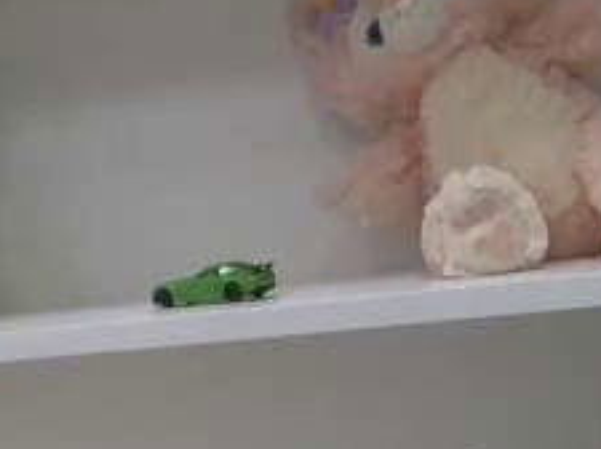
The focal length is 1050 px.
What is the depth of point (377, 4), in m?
0.716
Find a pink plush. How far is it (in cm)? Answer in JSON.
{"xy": [500, 110], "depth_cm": 67.6}
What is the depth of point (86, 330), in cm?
63.2
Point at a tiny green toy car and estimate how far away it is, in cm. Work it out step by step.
Pixel: (212, 281)
Edges: (152, 290), (277, 278)
Size in pixels = √((277 - 152)² + (290 - 278)²) = 126 px
Real size ≈ 8.1 cm
Depth = focal length · real size / size in pixels = 1050 · 8.1 / 126 = 67.5 cm
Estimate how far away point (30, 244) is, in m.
0.897
